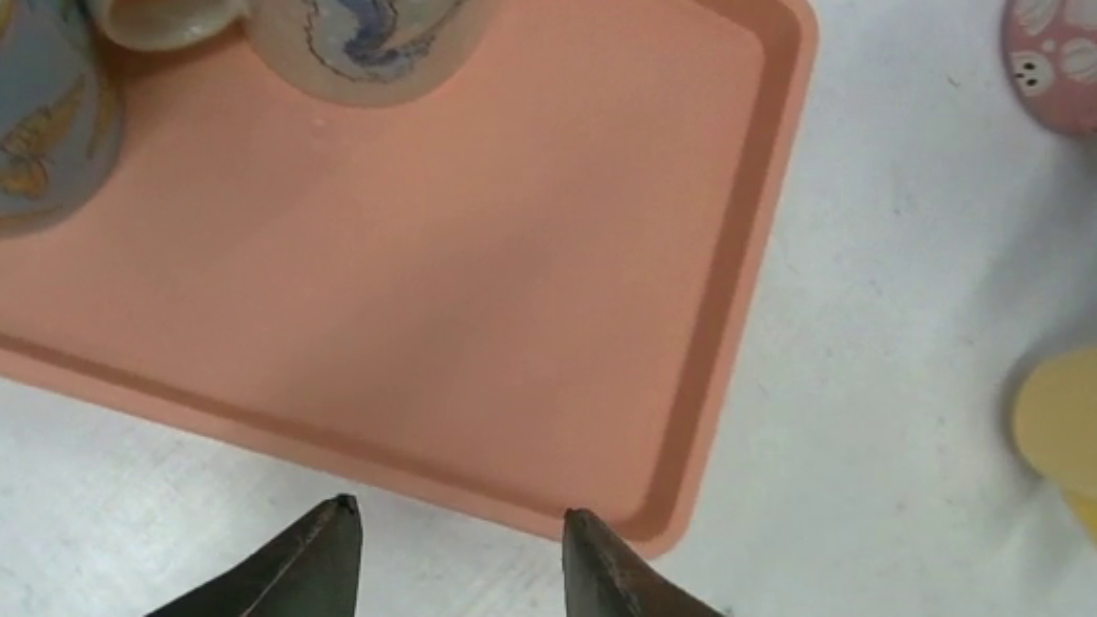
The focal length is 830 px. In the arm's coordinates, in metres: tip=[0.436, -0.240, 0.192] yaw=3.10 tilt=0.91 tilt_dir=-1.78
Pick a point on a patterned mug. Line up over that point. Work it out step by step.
Patterned mug: pixel (1083, 11)
Spot straight below the gripper: (390, 481)
Gap right in the picture: about 0.271 m
Gap up in the picture: about 0.186 m
Picture right, in the arm's axes = (cos(yaw), sin(yaw)) = (cos(3.10), sin(3.10)) = (-0.999, 0.042)
Picture up, in the arm's axes = (-sin(yaw), cos(yaw)) = (-0.042, -0.999)
Move = gap right * picture right + gap up * picture up = 0.271 * (-0.999, 0.042) + 0.186 * (-0.042, -0.999) = (-0.279, -0.174) m
New position = tip + move = (0.436, -0.240) + (-0.279, -0.174) = (0.157, -0.414) m
Length of the move = sqrt((-0.279)^2 + (-0.174)^2) = 0.329 m
Lined up before moving (within 0.02 m)? 0.329 >= 0.02, so no
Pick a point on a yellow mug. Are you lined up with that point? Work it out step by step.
Yellow mug: pixel (1087, 408)
Spot straight below the gripper: (390, 481)
Gap right in the picture: about 0.276 m
Gap up in the picture: about 0.029 m
Picture right, in the arm's axes = (cos(yaw), sin(yaw)) = (cos(3.10), sin(3.10)) = (-0.999, 0.042)
Picture up, in the arm's axes = (-sin(yaw), cos(yaw)) = (-0.042, -0.999)
Move = gap right * picture right + gap up * picture up = 0.276 * (-0.999, 0.042) + 0.029 * (-0.042, -0.999) = (-0.277, -0.017) m
New position = tip + move = (0.436, -0.240) + (-0.277, -0.017) = (0.159, -0.257) m
Length of the move = sqrt((-0.277)^2 + (-0.017)^2) = 0.278 m
Lined up (within 0.02 m)? 0.278 >= 0.02, so no
